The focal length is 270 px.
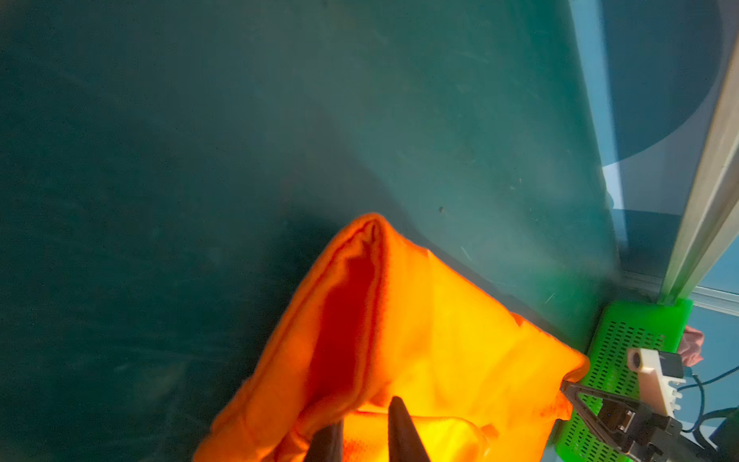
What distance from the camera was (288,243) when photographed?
7.6cm

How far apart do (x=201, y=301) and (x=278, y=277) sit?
2.0cm

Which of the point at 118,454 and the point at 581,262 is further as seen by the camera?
the point at 581,262

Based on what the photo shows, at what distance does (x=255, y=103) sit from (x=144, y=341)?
57mm

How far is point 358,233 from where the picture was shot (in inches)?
3.29

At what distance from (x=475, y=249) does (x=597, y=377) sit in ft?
1.787

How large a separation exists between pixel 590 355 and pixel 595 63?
1.701 ft

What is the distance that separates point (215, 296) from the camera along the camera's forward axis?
0.066m

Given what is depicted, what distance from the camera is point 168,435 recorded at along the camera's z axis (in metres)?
0.064

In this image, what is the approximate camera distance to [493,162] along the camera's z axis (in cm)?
14.1

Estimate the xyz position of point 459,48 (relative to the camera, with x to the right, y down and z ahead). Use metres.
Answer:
(0.035, -0.065, 0.108)

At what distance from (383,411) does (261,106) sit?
10.9 centimetres

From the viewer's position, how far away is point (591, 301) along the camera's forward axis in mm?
432

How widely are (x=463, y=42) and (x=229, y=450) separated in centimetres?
15.1

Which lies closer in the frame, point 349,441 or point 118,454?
point 118,454

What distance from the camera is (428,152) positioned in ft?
0.349

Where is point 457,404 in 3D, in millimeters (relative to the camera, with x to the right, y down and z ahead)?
(53, 98, 156)

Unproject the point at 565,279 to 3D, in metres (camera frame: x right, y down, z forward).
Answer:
(0.216, 0.050, 0.296)

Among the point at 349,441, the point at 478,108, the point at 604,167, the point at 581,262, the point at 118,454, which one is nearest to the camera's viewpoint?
the point at 118,454

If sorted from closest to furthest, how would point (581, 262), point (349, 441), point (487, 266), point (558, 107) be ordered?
point (349, 441) < point (487, 266) < point (558, 107) < point (581, 262)

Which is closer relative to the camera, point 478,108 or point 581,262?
point 478,108

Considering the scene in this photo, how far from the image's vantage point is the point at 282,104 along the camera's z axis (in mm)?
68

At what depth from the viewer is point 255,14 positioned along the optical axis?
63 mm
